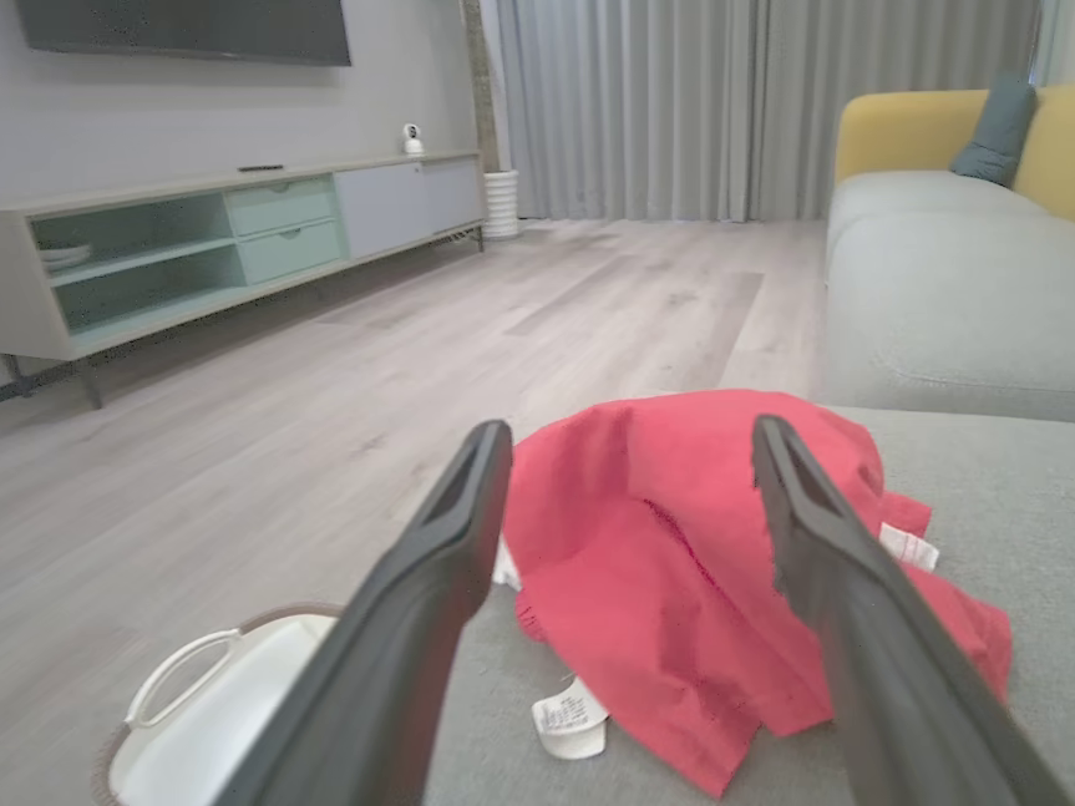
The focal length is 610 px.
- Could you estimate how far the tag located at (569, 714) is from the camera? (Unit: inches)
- Approx. 10.4 inches
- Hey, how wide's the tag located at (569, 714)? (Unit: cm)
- Approx. 2.9 centimeters
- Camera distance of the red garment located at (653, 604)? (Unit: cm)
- Approx. 26.0 centimeters
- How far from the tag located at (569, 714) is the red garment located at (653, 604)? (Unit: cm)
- Approx. 6.2 centimeters
